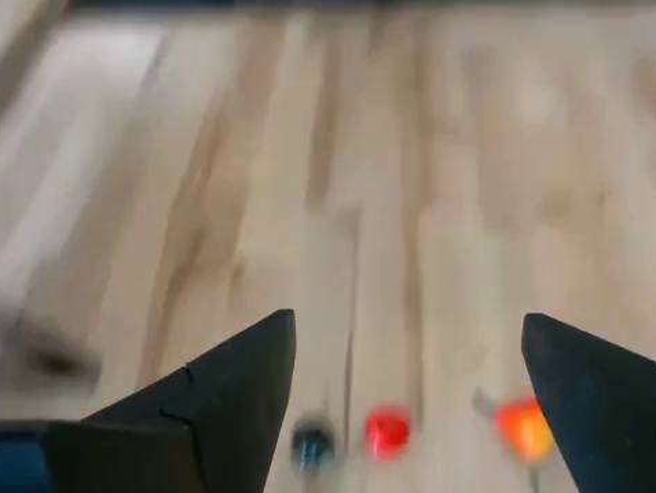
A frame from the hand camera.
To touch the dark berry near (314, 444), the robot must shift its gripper 4.0 centimetres left, 12.0 centimetres down and 8.9 centimetres forward.
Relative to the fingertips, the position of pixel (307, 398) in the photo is lower.
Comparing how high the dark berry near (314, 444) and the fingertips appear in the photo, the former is lower.
